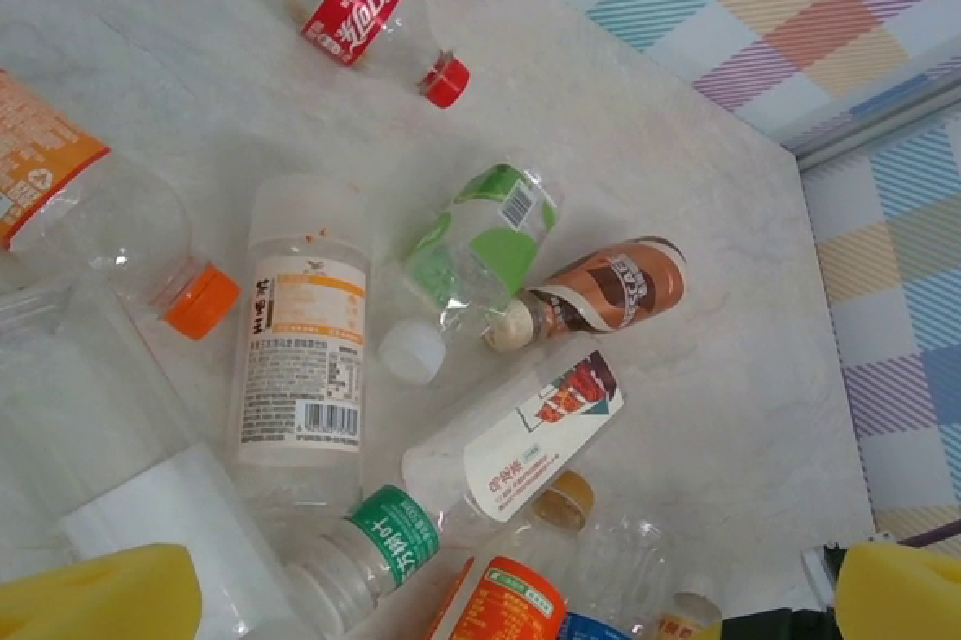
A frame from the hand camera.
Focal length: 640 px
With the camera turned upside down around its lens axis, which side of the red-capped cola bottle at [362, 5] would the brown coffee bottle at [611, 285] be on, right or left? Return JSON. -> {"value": "left"}
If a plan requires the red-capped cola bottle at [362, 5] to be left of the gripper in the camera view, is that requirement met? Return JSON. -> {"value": "yes"}
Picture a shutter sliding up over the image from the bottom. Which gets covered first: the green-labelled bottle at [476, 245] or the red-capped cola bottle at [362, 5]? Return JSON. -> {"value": "the green-labelled bottle"}
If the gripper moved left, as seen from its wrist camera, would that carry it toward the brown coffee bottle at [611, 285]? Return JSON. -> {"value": "no"}
